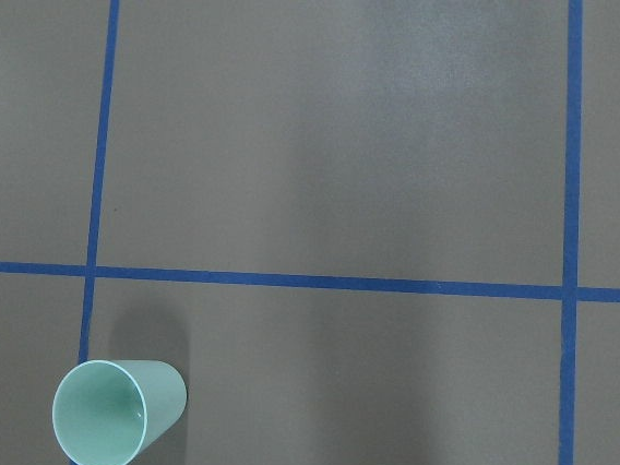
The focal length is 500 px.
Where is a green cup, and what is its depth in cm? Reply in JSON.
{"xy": [114, 406], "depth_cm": 42.6}
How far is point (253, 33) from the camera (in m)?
0.445
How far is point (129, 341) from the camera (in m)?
0.450
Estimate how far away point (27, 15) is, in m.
0.500
